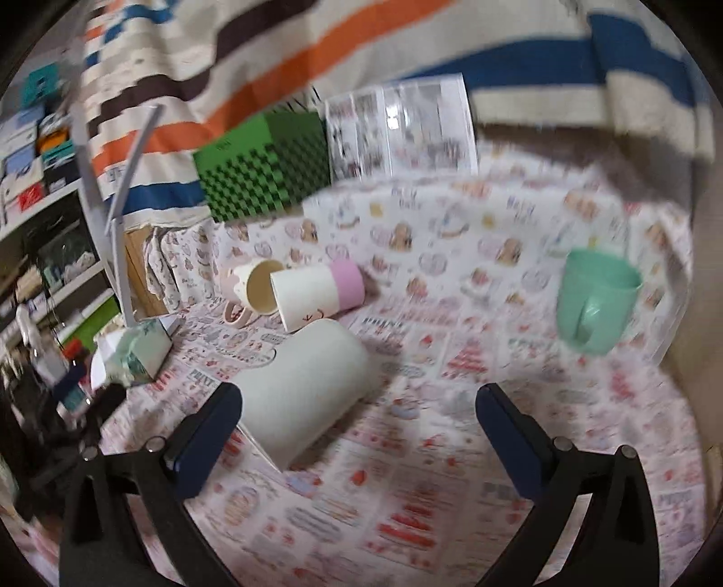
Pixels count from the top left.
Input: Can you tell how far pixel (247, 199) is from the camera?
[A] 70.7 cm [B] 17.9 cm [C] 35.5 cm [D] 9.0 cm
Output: C
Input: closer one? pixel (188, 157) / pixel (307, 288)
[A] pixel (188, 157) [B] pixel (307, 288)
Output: B
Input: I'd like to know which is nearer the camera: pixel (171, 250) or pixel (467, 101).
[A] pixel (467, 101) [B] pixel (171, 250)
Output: A
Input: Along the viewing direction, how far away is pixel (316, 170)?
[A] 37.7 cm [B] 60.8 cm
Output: A
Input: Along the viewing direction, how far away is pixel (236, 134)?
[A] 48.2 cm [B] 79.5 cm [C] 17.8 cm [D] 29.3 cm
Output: D
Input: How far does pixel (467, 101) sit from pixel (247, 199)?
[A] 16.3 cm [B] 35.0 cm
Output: B
